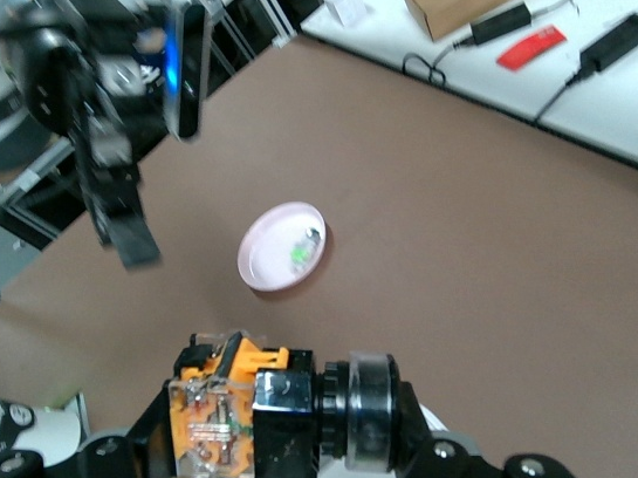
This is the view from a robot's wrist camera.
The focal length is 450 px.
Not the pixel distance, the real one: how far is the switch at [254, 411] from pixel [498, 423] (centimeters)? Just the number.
48.3
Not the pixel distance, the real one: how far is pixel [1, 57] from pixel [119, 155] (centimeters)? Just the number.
9.4
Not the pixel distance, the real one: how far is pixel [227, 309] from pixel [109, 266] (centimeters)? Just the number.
43.4
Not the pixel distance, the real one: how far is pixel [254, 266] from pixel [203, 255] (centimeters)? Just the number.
16.7
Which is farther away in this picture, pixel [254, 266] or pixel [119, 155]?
pixel [254, 266]
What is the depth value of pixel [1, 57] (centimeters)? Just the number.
30.1
